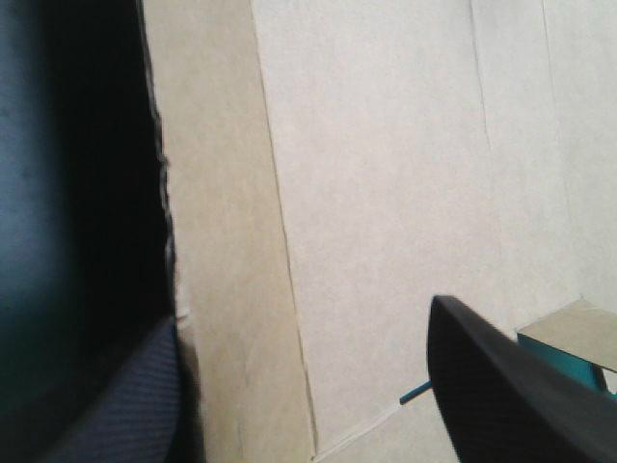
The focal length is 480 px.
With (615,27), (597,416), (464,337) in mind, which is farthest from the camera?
(615,27)

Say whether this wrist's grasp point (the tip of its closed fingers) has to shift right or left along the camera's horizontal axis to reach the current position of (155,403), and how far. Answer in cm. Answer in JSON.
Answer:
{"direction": "left", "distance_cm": 3.1}

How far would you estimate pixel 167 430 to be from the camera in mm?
102

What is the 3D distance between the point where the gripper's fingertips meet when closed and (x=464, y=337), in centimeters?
3.9

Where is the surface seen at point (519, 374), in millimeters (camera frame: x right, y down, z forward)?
(36, 28, 81)

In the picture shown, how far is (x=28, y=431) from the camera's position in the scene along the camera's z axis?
0.066 metres

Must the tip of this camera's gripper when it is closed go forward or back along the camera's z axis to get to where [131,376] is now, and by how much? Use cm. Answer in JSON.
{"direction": "back", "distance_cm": 3.6}

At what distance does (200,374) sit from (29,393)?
0.070 m

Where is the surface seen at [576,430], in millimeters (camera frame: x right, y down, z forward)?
(36, 30, 64)

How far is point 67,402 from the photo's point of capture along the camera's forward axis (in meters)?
0.074

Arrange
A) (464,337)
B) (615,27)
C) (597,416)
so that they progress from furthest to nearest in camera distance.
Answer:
(615,27), (464,337), (597,416)

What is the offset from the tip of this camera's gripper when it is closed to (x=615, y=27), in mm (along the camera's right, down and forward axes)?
(307, -210, 357)

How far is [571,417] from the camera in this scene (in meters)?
0.068

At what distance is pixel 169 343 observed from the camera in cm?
10.2

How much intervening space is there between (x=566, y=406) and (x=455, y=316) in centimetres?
3.3

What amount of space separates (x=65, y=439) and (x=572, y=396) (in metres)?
0.073

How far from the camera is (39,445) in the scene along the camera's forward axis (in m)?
0.062

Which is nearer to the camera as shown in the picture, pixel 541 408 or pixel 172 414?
pixel 541 408

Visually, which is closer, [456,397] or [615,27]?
[456,397]

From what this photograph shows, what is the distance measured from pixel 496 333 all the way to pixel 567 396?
2.3 cm

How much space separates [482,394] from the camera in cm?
8.8

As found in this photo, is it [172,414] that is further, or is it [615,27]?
[615,27]

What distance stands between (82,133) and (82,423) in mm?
106

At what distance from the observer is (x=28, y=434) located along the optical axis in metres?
0.065

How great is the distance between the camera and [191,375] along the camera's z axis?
106 millimetres

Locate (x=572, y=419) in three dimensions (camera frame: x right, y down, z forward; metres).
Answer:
(0.037, 0.030, 0.067)
